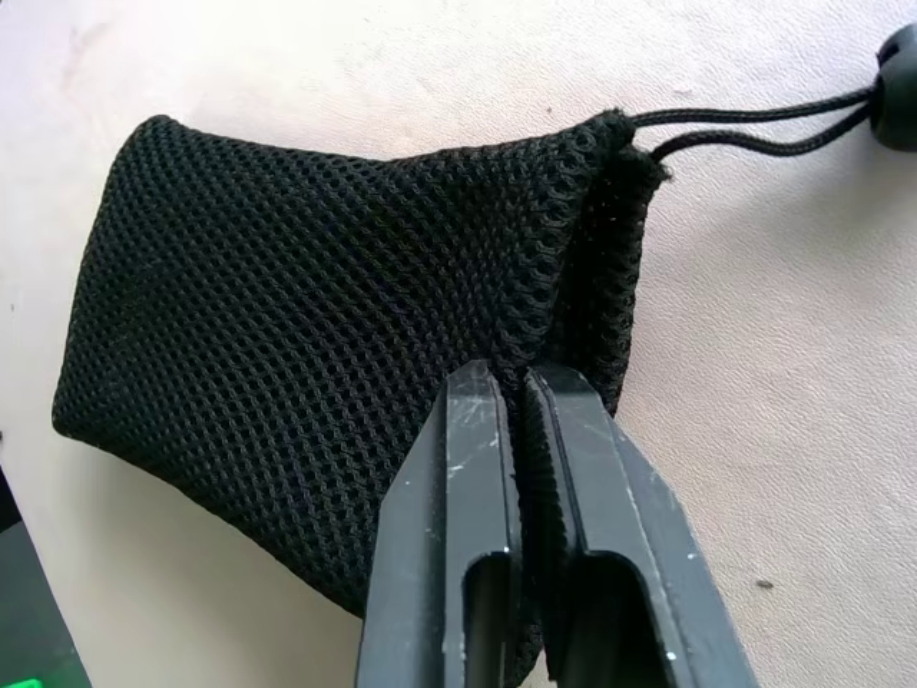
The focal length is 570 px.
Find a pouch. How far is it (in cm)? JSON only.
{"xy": [328, 330], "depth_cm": 11.1}
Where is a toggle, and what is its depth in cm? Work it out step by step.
Position in the image: (899, 86)
Edges: (893, 35), (893, 149)
Span in pixels = 149 − 35 = 114 px
True span ≈ 1.8 cm
Depth = focal length × true span / span in pixels = 570 × 1.8 / 114 = 9.0 cm
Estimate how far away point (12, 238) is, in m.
0.222
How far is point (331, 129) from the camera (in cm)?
15.8
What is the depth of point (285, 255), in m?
0.118
